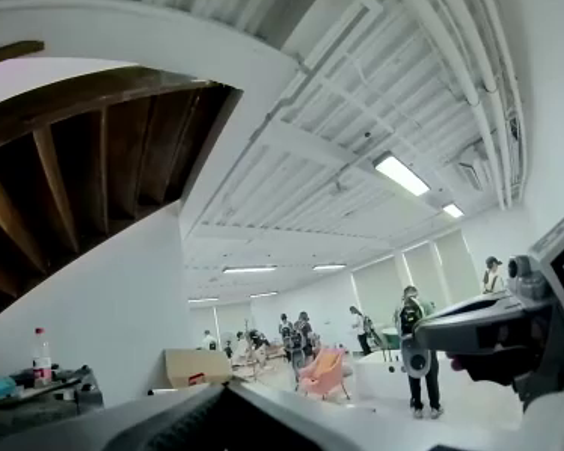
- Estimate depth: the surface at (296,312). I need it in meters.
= 6.308
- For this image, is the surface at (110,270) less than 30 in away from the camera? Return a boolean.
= false
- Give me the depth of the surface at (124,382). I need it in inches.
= 43.9
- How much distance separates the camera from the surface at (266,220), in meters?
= 3.315
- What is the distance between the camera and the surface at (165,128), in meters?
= 1.220
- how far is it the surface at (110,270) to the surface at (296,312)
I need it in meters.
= 5.657
